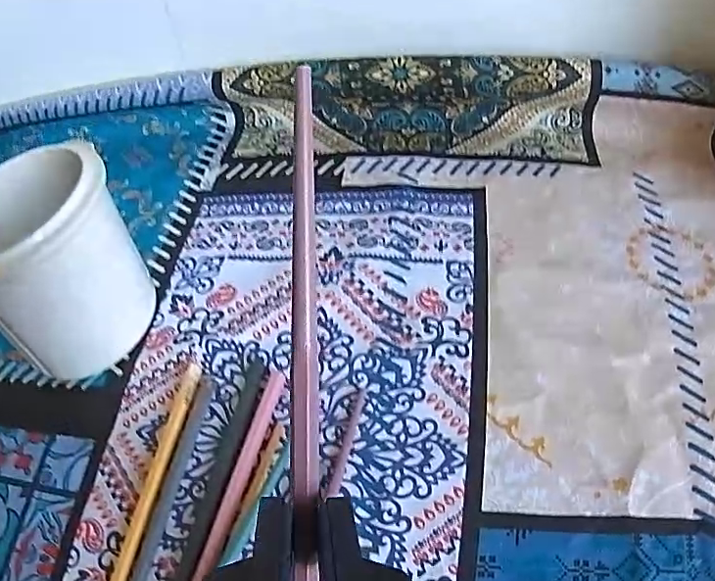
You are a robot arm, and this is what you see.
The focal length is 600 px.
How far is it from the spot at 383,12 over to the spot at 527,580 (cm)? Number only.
33.0
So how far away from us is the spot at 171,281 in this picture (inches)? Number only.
13.1
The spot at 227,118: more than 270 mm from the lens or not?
Yep.
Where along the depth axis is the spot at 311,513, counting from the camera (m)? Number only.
0.119
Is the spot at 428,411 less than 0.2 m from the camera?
Nope.
